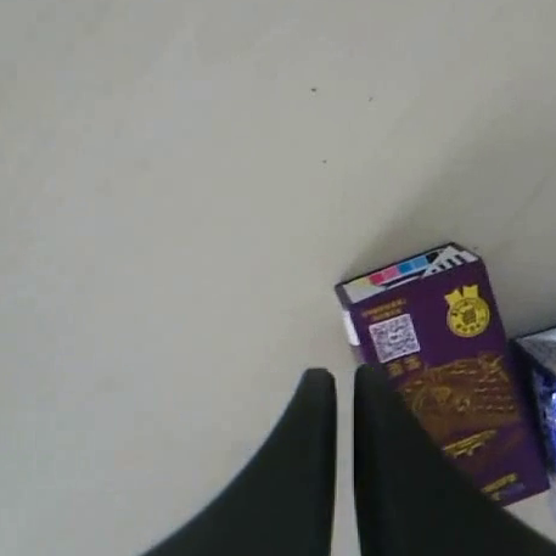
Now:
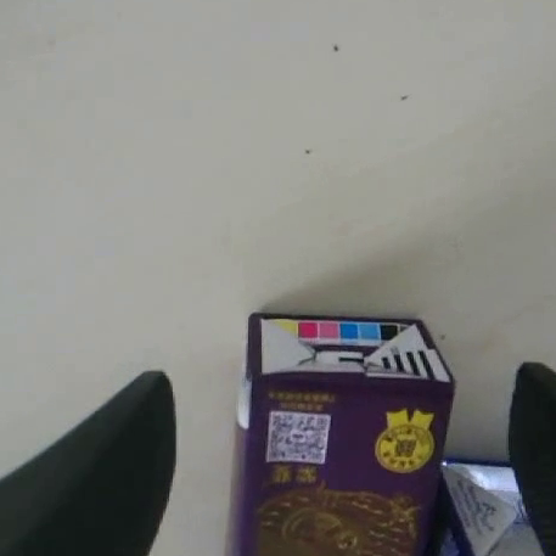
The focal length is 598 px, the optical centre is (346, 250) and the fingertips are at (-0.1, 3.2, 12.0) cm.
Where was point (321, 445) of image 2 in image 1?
[412, 337]
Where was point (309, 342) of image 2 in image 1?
[381, 284]
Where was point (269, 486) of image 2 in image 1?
[391, 380]
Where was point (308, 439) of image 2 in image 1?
[402, 337]
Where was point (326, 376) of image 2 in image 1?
[395, 289]
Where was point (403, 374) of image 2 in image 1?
[445, 269]
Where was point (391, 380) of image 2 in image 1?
[438, 274]
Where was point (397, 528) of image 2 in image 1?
[492, 379]
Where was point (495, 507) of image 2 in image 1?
out of view
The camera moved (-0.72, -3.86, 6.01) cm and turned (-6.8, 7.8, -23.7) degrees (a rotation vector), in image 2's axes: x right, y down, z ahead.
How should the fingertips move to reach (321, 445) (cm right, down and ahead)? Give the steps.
Match in image 1: (412, 337)
Lens distortion: small
With the camera's turn undone = (412, 337) rotated by (6.8, -7.8, 23.7) degrees = (307, 270)
Disparity in y = 270 − 445 = -175 px
Pixels from centre = 270 − 250 = 20 px
Depth = (focal length × move down − pixels from centre × move ahead) / disparity = (598 × (-3.86) − 20 × 6.01) / (-175) = (-2308.28 − 120.2) / (-175) = -2428.48 / (-175) = 13.9 cm
Right of the camera = (x − centre x) × depth / focal length = (321 − 346) × 13.9 / 598 = -0.6 cm
Down from the camera = (y − centre y) × depth / focal length = (445 − 250) × 13.9 / 598 = 4.5 cm
From the fingertips = (right, down, depth) − fingertips = (-0.6, 4.5, 13.9) − (-0.1, 3.2, 12.0) = (-0.5, 1.3, 1.9) cm
If I closed now, would that point be between the fingertips? no
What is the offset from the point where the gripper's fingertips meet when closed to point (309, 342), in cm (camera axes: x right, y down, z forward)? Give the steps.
Match in image 1: (381, 284)
Lens distortion: small
With the camera's turn undone = (381, 284) rotated by (6.8, -7.8, 23.7) degrees = (300, 209)
Disparity in y = 209 − 342 = -133 px
Pixels from centre = 209 − 250 = -41 px
Depth = (focal length × move down − pixels from centre × move ahead) / disparity = (598 × (-3.86) − (-41) × 6.01) / (-133) = (-2308.28 − (-246.41)) / (-133) = -2061.87 / (-133) = 15.5 cm
Right of the camera = (x − centre x) × depth / focal length = (309 − 346) × 15.5 / 598 = -1.0 cm
Down from the camera = (y − centre y) × depth / focal length = (342 − 250) × 15.5 / 598 = 2.4 cm
From the fingertips = (right, down, depth) − fingertips = (-1.0, 2.4, 15.5) − (-0.1, 3.2, 12.0) = (-0.9, -0.8, 3.5) cm
If I closed now, would that point be between the fingertips? no
